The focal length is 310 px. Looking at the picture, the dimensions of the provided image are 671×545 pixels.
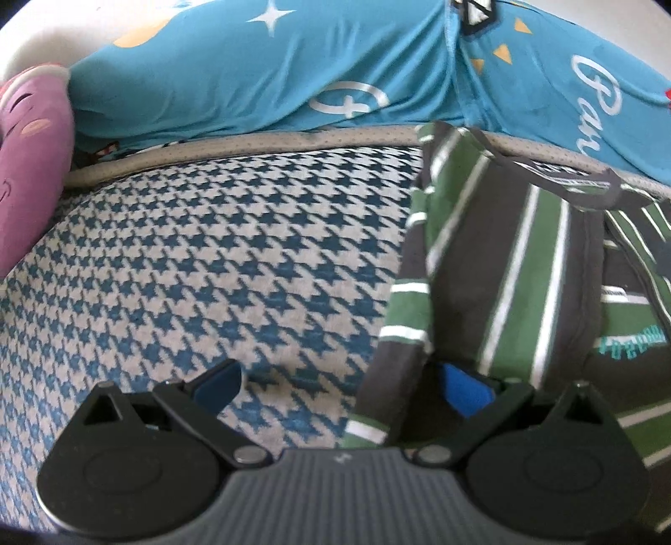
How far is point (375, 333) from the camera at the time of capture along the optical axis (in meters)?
0.162

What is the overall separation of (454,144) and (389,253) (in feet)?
0.347

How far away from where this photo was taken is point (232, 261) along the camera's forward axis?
0.197m

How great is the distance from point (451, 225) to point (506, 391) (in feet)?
0.390

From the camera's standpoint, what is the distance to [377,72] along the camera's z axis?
0.808ft

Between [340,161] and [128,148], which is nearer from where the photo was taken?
[340,161]

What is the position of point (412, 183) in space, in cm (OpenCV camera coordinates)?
(5.3, -8.1, 22.7)

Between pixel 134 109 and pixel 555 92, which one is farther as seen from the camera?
pixel 134 109

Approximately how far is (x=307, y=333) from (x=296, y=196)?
11.4 cm

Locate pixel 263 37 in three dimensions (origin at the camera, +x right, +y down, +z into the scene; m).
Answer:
(-0.079, -0.251, 0.230)

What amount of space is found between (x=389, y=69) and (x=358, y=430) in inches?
11.71

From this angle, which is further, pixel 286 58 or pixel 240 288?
pixel 286 58

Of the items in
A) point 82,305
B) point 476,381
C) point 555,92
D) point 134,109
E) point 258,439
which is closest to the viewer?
point 476,381

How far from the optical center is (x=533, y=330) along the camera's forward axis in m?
0.143

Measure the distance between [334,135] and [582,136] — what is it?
0.929 ft

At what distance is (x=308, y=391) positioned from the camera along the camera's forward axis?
14.7cm

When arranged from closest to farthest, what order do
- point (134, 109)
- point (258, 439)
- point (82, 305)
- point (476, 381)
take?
point (476, 381)
point (258, 439)
point (82, 305)
point (134, 109)

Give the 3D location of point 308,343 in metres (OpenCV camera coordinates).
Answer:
(-0.018, 0.029, 0.162)

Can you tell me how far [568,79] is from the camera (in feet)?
0.689

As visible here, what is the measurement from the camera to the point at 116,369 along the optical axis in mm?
155

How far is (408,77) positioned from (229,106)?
0.613ft

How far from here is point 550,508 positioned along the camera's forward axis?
0.120 ft

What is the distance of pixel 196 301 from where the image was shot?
180mm
